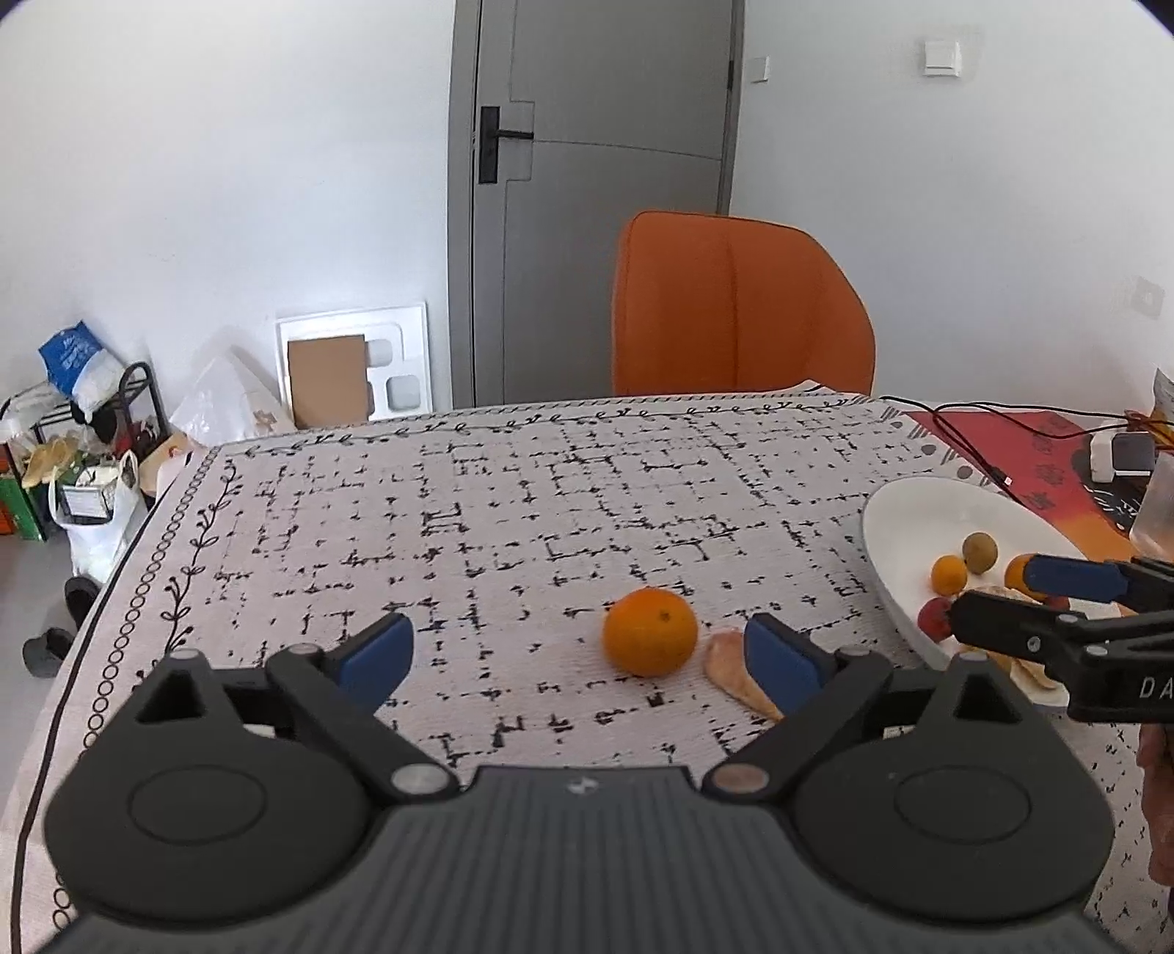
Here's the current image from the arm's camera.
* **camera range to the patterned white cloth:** 0.32m
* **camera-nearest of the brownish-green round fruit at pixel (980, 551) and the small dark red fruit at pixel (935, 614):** the small dark red fruit
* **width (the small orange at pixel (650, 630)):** 0.04m
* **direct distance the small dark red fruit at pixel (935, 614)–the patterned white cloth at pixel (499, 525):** 0.26m
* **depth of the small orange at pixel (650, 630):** 0.22m
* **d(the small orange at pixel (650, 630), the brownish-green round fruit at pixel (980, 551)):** 0.24m
